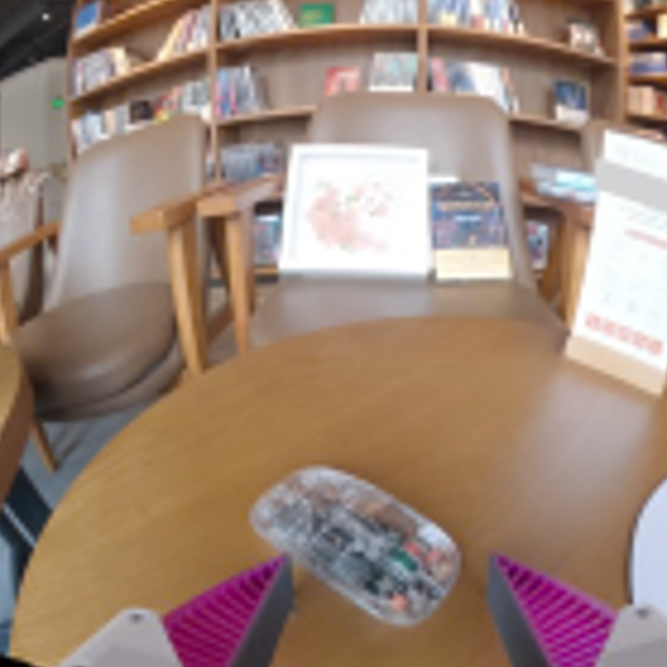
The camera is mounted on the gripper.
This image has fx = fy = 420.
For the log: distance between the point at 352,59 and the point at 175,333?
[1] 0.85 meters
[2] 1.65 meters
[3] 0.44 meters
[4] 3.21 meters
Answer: 2
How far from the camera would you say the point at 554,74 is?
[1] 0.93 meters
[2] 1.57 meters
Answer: 2
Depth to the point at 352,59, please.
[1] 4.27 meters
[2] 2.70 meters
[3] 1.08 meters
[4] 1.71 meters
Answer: 4
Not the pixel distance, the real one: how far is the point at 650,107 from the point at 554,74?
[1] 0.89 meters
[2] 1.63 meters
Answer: 2
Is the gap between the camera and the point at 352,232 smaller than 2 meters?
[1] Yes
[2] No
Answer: 1
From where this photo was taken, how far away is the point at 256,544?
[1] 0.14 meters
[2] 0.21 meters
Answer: 2
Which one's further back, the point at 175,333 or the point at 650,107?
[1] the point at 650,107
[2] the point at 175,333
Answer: 1
